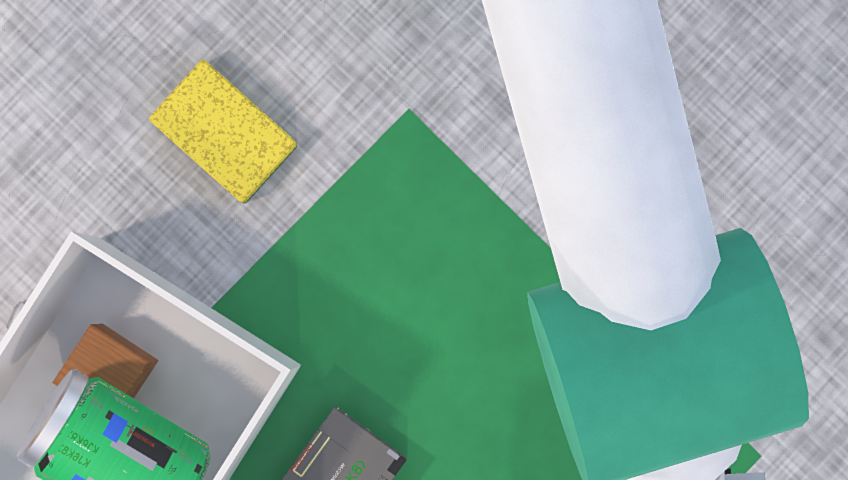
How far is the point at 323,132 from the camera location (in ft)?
4.821

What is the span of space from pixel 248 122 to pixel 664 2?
0.365 meters

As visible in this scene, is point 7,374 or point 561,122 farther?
point 7,374

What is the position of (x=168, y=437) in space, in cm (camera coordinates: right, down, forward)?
(-19.7, 15.2, 134.4)

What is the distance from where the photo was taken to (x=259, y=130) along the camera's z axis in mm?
1442

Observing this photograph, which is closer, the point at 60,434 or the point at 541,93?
the point at 541,93

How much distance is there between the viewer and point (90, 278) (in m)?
1.461

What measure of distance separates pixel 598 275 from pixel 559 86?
0.098m

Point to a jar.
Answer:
(108, 437)

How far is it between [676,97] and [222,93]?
0.661 meters

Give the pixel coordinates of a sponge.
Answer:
(223, 131)

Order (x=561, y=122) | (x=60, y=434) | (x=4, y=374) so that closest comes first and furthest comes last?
(x=561, y=122) < (x=60, y=434) < (x=4, y=374)

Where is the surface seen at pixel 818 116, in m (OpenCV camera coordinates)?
(0.332, -0.104, 1.470)

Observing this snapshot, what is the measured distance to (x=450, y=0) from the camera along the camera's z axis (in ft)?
4.836

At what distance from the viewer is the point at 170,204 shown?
146.7 centimetres

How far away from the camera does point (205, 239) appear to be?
57.70 inches

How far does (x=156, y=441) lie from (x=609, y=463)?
0.551 metres

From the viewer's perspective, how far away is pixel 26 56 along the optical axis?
1.472 meters

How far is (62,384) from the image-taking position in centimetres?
135.5
